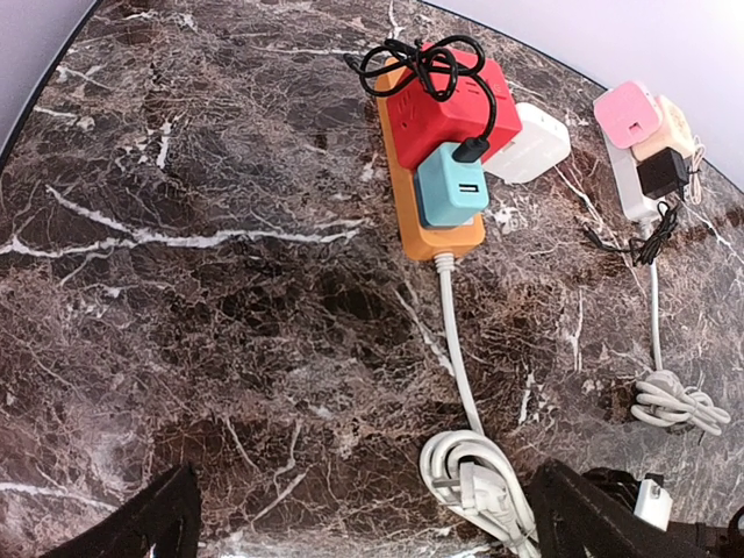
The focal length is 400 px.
<question>Shifting my gaze from the orange block near <422, 243> to the white adapter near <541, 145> in this shot, do my eyes move left or right?</question>
<answer>right</answer>
<question>Which side of the orange block near <422, 243>, left or right in the image, would need padding to protect it from a sideways knock against the white adapter?</question>
<answer>right</answer>
<question>With pixel x growing to the right, is the teal plug's x-coordinate smaller or larger than the gripper's in the camera image?</question>
<answer>larger</answer>
